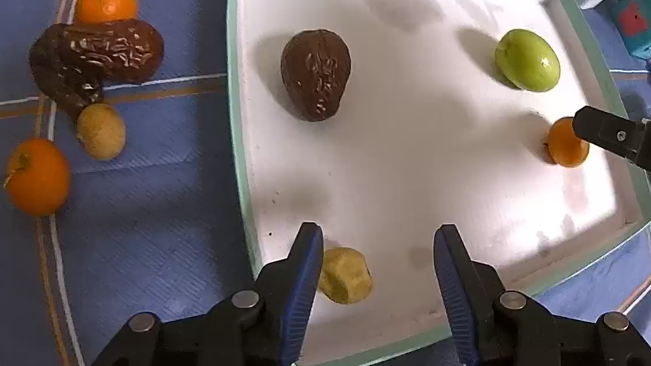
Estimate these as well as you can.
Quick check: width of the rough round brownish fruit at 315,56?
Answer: 3.1 centimetres
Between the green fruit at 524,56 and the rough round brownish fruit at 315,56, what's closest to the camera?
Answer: The rough round brownish fruit
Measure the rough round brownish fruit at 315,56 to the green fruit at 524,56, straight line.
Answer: 13.3 centimetres
